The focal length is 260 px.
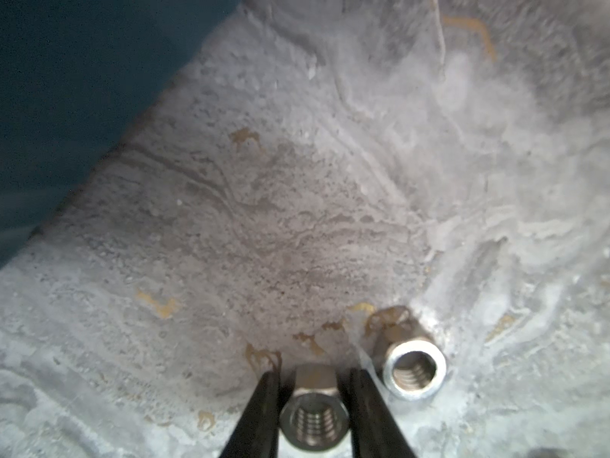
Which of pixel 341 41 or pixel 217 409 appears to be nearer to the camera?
pixel 341 41

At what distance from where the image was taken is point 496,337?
88 mm

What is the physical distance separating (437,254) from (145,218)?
97mm

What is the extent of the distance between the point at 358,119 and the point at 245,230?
0.048 metres

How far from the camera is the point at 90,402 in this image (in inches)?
3.87

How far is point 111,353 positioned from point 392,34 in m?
0.135

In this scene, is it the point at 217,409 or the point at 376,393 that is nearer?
the point at 376,393

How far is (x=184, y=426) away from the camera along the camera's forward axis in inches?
3.89

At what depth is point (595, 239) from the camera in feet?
0.266

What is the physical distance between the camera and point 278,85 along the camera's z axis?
0.251ft

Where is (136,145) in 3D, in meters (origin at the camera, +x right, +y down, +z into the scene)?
(-0.051, -0.024, 0.081)

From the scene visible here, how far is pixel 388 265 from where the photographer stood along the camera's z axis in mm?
85

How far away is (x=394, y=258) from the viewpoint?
0.085 m

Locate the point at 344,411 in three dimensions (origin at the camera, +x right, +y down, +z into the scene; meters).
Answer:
(0.013, 0.056, 0.082)

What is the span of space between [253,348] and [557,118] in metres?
0.120

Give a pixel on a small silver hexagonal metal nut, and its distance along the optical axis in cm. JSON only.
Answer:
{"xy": [313, 420], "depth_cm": 8.7}

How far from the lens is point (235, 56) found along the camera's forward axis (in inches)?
2.97
